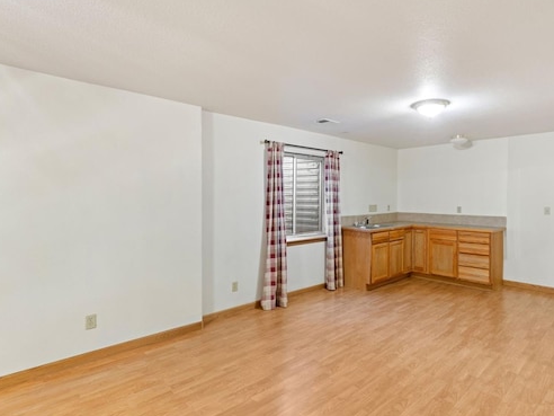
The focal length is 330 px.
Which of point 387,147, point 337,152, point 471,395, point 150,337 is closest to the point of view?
point 471,395

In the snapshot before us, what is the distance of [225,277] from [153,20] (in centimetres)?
281

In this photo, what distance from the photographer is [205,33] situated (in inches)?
77.3

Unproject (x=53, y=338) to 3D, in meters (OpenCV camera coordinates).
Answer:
(-1.76, 1.04, 2.84)

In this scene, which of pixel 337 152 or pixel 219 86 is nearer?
pixel 219 86

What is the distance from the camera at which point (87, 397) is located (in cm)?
247

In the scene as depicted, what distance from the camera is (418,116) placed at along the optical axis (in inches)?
144

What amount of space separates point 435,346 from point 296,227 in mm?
2455

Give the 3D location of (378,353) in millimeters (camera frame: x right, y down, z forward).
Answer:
(915, 1294, 2890)

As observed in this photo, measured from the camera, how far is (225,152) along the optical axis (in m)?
3.97

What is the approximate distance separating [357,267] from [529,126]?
3014 millimetres

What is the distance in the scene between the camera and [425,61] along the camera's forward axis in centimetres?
217

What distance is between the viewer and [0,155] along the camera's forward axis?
2640 mm

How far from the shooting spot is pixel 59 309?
2.86m

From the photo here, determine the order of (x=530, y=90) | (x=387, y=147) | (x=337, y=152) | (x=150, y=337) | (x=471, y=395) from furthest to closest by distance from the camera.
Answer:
(x=387, y=147) > (x=337, y=152) > (x=150, y=337) > (x=530, y=90) > (x=471, y=395)

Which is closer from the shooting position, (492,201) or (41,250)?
(41,250)

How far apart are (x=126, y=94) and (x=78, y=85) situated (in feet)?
1.19

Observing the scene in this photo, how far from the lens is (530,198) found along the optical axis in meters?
4.63

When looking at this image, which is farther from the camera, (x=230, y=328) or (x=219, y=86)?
(x=230, y=328)

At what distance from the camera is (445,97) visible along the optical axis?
2932 mm

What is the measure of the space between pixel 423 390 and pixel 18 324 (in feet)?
9.99

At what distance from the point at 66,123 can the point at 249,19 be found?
6.30 feet

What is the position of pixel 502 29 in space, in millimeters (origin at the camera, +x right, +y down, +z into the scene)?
(1246, -981, 1730)
